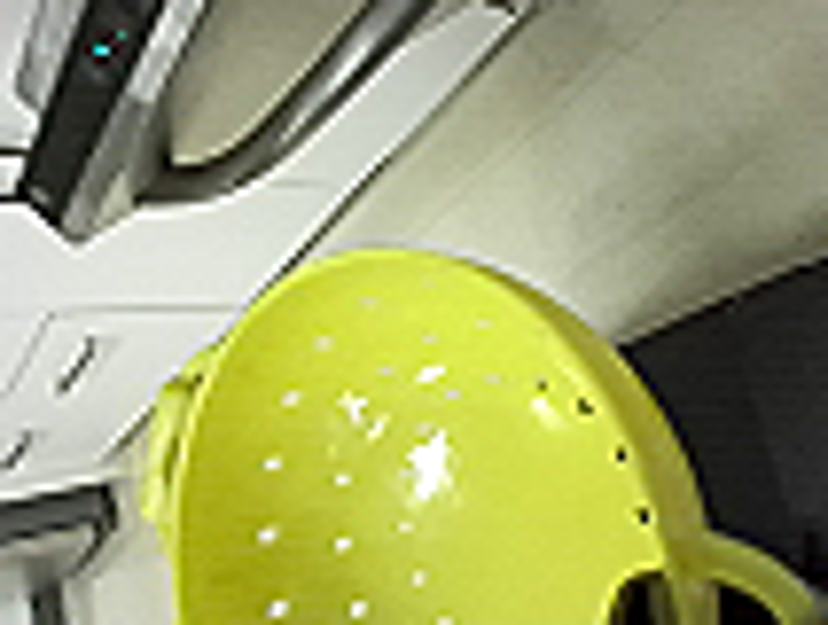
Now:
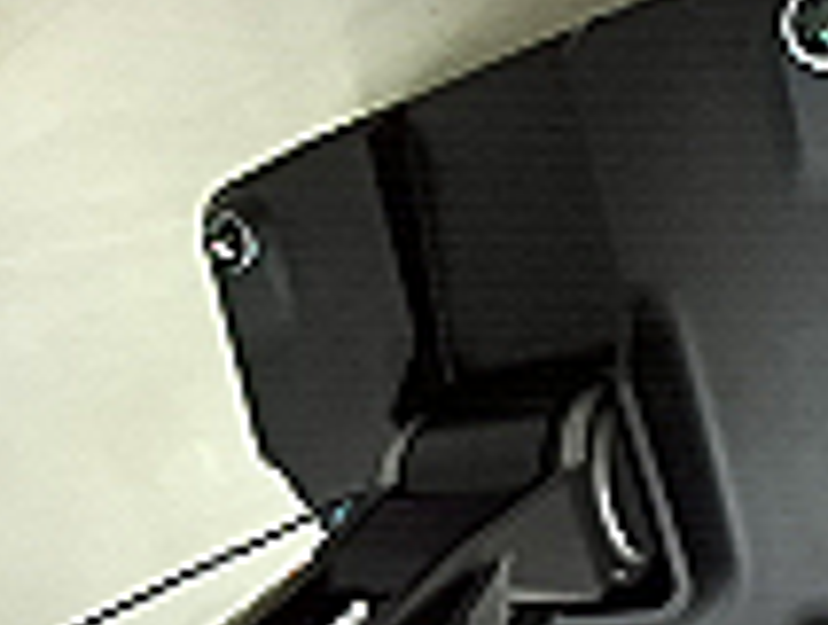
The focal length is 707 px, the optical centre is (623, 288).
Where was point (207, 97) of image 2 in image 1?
hidden
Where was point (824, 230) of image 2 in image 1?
out of view
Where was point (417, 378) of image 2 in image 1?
hidden
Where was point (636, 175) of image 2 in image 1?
[795, 422]
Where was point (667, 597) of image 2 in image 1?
out of view
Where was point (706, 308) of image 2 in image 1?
out of view
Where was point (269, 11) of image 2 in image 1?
hidden
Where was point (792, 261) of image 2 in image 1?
out of view
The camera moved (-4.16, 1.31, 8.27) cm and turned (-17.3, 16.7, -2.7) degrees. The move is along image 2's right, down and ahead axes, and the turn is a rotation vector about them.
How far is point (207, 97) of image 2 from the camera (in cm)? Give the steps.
Match in image 1: hidden, so can't triangulate
Depth ≈ 99.9 cm
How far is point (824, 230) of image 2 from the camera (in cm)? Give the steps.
Match in image 1: out of view, so can't triangulate
Depth ≈ 44.1 cm
